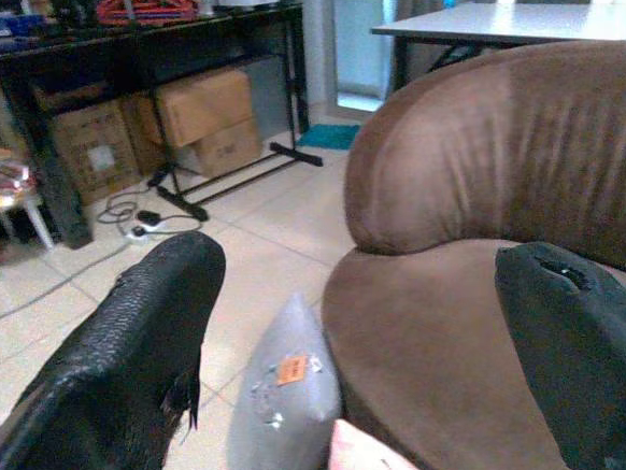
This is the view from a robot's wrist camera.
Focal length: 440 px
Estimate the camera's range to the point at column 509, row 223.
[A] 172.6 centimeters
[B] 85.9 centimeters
B
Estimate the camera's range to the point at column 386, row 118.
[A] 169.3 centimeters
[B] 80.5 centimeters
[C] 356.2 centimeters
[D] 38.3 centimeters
B
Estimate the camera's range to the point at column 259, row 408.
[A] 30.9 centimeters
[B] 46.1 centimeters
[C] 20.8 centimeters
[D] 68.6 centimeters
D
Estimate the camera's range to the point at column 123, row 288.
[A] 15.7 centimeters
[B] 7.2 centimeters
B
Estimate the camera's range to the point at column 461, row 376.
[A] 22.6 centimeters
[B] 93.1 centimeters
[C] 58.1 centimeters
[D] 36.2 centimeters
C
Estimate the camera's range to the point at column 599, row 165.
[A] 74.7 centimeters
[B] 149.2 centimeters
A
